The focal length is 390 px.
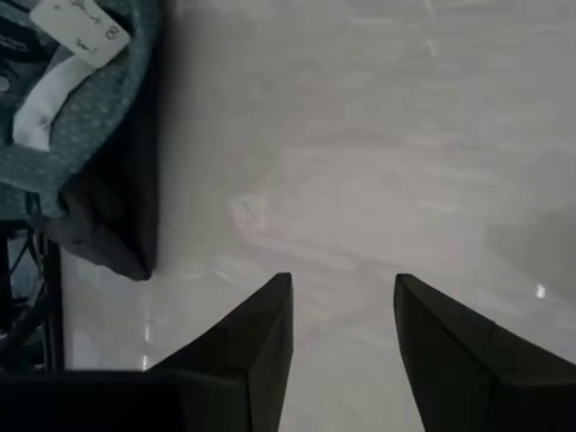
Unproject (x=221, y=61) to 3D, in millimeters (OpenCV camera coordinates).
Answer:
(-45, -105, 267)

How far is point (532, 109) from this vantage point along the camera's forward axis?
0.422ft

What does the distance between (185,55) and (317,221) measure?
18.3 cm

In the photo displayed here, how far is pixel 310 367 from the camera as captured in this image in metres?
0.221

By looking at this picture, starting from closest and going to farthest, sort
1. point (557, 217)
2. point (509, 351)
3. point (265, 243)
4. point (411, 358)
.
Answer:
point (509, 351)
point (411, 358)
point (557, 217)
point (265, 243)

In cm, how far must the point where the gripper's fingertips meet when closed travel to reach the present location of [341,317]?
10.0

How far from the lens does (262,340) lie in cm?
6.5

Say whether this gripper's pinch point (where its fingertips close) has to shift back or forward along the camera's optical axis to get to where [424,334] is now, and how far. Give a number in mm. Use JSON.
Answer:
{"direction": "back", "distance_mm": 26}

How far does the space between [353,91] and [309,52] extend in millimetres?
39

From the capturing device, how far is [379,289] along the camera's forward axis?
18.2cm

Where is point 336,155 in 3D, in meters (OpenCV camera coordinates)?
(0.025, -0.031, 0.196)

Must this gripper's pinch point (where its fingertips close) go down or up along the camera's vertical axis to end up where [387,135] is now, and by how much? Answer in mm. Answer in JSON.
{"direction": "up", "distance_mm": 56}

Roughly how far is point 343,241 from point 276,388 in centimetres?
12.8

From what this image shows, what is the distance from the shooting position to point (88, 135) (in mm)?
276

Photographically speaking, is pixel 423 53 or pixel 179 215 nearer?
pixel 423 53

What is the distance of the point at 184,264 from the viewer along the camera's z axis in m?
0.323

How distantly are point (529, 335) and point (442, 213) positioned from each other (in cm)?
5.5

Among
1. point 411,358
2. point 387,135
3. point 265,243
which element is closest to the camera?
point 411,358

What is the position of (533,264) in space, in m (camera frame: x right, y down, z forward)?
(0.087, 0.017, 0.132)

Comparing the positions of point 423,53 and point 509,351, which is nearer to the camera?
point 509,351

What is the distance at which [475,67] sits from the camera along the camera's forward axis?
0.142m

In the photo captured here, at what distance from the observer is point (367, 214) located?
185 mm

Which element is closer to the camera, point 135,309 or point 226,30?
point 226,30

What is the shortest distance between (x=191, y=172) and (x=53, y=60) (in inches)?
4.59

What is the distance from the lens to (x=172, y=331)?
347mm

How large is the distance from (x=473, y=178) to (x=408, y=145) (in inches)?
1.25

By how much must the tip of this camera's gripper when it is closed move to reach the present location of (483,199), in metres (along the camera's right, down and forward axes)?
(0.058, -0.025, 0.035)
